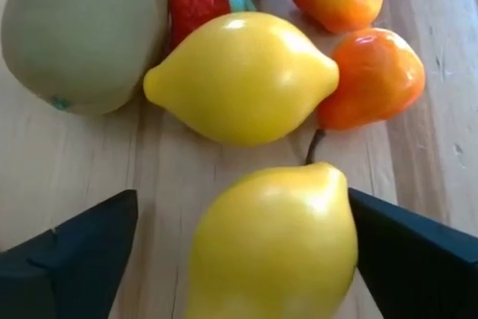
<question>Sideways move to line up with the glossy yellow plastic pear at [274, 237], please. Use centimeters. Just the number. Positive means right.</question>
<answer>0.3</answer>
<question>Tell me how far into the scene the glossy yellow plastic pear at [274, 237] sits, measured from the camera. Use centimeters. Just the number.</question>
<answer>7.0</answer>
